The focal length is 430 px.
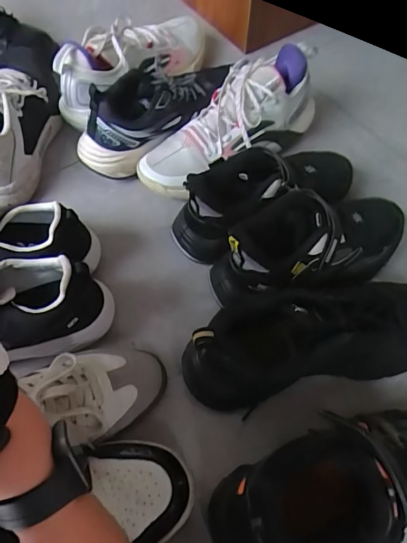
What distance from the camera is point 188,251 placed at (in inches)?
22.25

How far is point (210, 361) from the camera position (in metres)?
0.43

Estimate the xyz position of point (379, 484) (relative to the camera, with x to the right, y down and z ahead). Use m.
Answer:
(0.130, 0.157, 0.316)

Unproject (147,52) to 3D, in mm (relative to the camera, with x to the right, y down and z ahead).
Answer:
(-86, -335, 655)

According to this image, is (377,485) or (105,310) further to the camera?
(105,310)

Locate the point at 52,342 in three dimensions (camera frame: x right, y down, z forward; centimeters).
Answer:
(-17.1, 8.0, 48.4)

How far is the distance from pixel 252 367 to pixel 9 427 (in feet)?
0.77

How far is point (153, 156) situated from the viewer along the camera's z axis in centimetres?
60.5

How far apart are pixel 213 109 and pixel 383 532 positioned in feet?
1.72

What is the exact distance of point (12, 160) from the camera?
1.909ft

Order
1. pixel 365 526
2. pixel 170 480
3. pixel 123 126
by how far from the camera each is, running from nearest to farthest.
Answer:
1. pixel 365 526
2. pixel 170 480
3. pixel 123 126

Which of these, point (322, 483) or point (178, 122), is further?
point (178, 122)

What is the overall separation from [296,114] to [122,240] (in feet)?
1.02

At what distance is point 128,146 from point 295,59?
0.27m

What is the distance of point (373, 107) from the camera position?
2.348 ft

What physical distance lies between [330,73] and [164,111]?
29.4 centimetres

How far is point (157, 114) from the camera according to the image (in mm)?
592

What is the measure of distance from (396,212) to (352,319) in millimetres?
220

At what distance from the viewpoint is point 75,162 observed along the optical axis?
0.67 m

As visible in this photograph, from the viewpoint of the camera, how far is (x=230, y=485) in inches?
16.23

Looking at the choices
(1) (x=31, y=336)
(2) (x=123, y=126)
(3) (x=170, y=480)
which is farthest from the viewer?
(2) (x=123, y=126)

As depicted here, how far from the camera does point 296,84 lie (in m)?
0.62

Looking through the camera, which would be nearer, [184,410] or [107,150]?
[184,410]
